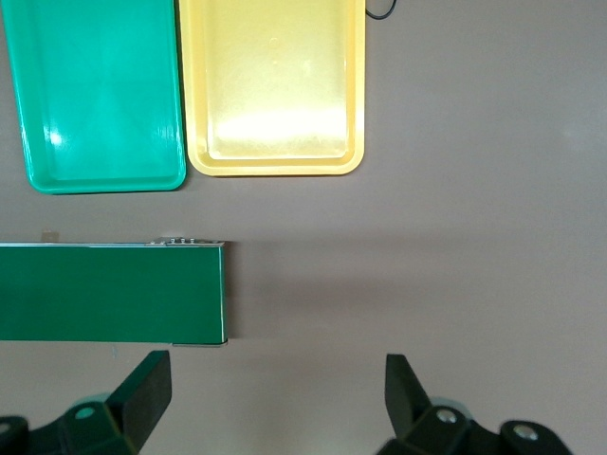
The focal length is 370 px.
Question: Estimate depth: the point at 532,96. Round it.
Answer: about 55 centimetres

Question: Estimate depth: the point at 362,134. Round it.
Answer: about 54 centimetres

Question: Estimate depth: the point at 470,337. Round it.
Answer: about 61 centimetres

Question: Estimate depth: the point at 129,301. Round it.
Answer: about 54 centimetres

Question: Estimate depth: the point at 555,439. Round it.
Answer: about 9 centimetres

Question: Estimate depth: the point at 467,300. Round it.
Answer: about 60 centimetres

